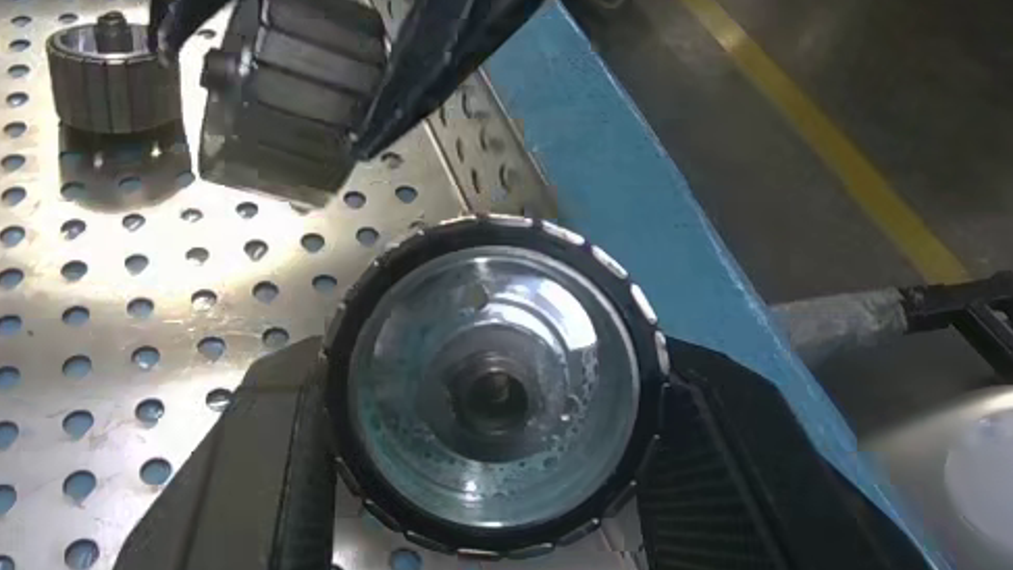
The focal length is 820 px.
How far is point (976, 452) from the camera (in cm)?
32.9
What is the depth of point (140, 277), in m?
0.194
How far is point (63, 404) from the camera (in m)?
0.168
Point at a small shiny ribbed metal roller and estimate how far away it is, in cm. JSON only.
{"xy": [111, 86], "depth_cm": 21.5}
